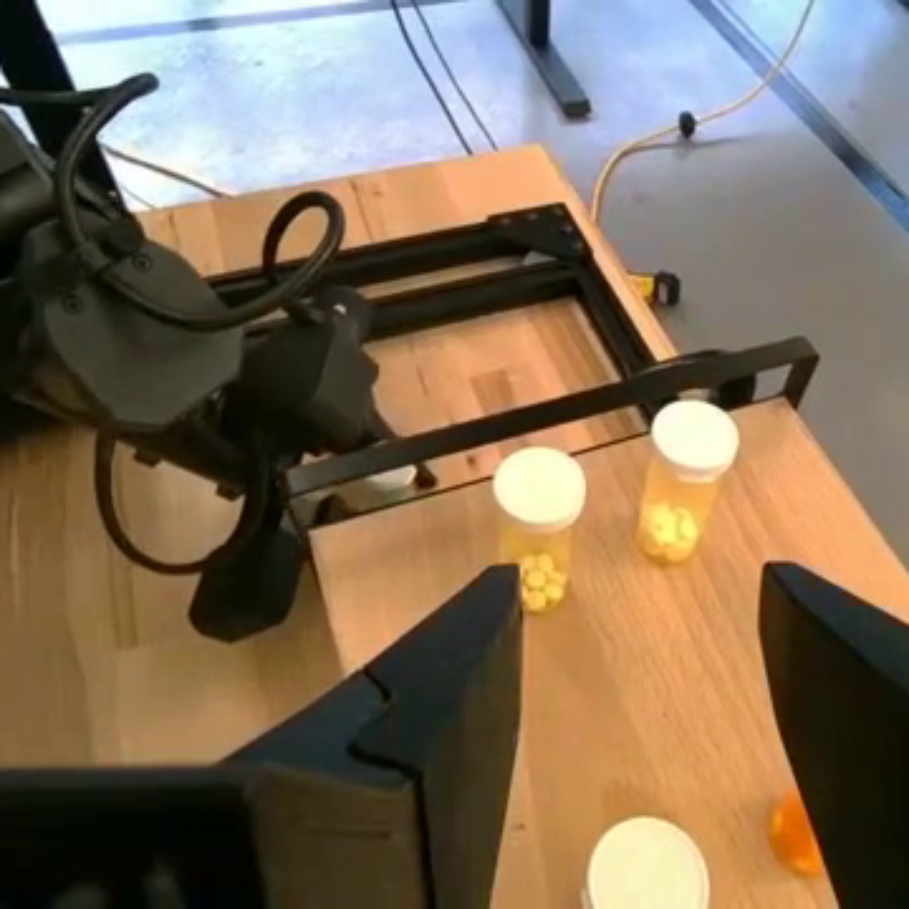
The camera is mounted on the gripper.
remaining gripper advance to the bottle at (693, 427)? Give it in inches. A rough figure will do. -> 5 inches
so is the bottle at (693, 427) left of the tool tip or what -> no
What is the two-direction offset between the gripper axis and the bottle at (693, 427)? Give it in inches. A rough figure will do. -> right 1 inch / down 1 inch
